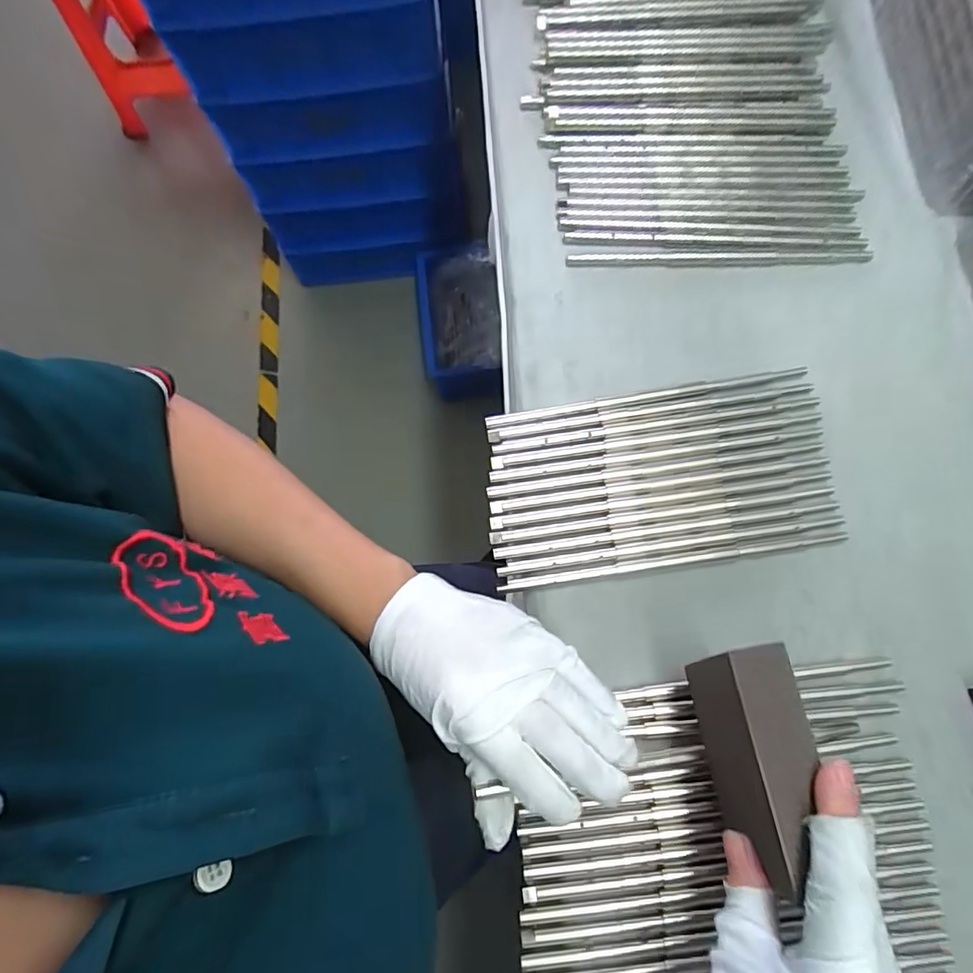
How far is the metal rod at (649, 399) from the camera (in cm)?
36.2
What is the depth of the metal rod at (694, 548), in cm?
33.6
